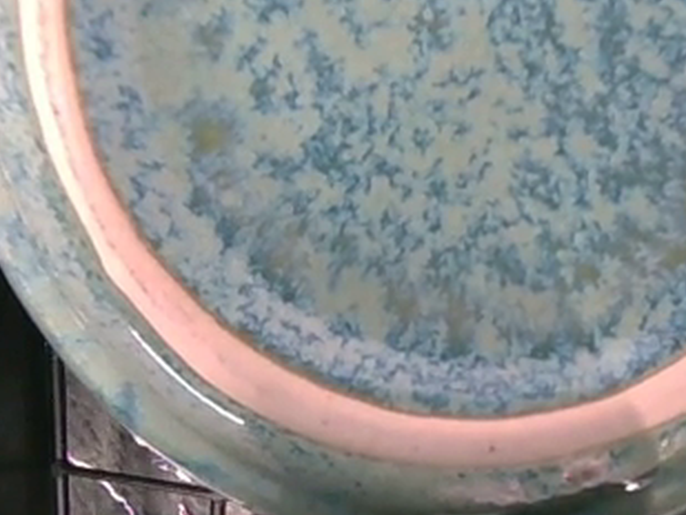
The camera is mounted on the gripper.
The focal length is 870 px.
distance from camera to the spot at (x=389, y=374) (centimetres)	7
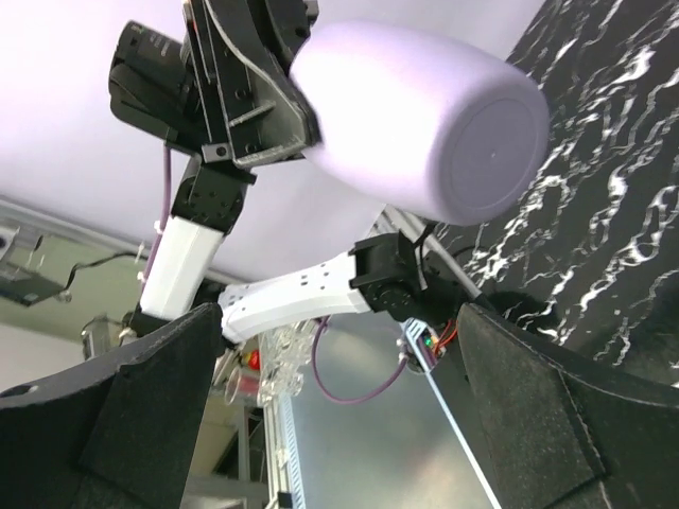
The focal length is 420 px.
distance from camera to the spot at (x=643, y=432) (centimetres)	6
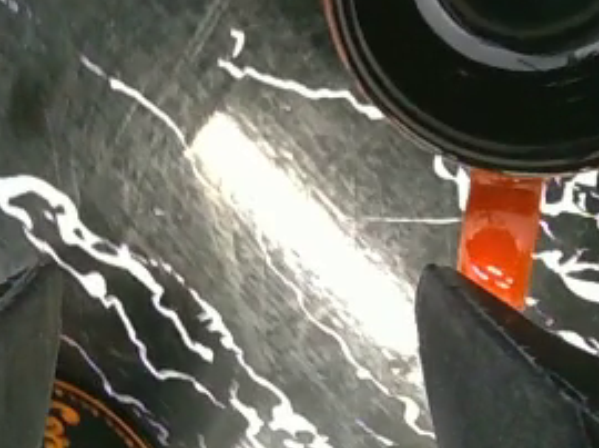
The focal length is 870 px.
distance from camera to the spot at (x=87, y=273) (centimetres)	26
